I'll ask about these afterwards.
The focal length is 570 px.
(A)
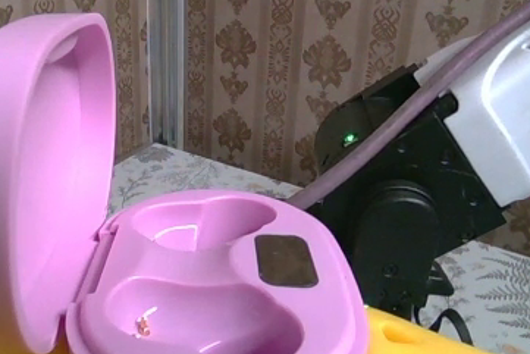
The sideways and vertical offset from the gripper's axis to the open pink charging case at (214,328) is 0.0cm to the left and 1.3cm up.
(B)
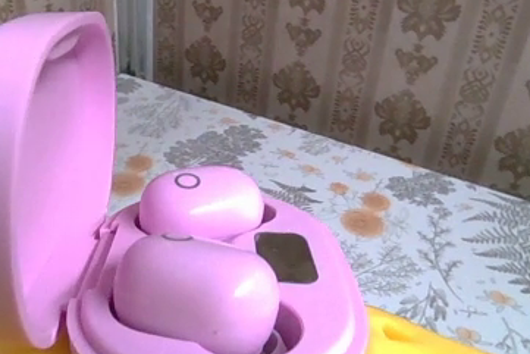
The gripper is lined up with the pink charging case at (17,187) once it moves 2.0cm to the left and 4.3cm up.
